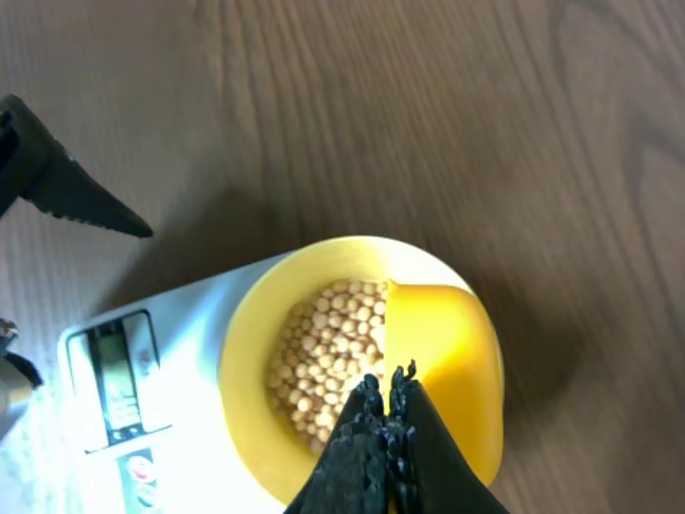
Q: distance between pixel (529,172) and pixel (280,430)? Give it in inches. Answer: Roughly 8.4 inches.
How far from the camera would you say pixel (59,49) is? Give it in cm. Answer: 35.0 centimeters.
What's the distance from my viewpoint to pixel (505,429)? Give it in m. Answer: Depth: 0.263 meters.
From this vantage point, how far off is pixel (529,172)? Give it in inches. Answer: Approximately 11.5 inches.
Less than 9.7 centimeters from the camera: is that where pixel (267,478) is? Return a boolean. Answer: False
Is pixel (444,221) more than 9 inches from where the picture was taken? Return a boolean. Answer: True
